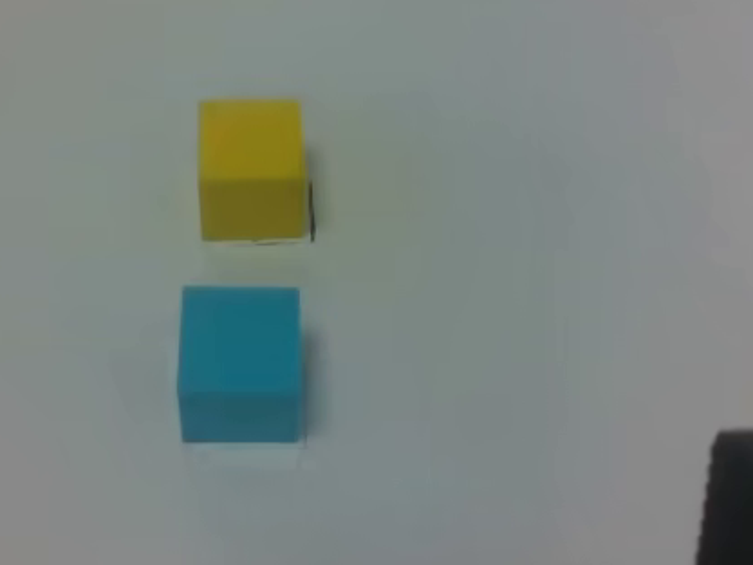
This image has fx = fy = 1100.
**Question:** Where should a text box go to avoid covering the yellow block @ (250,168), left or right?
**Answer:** Right.

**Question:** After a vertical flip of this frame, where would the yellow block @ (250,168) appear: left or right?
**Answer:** Left.

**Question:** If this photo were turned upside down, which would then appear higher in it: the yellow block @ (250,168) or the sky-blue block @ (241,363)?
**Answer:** The sky-blue block.

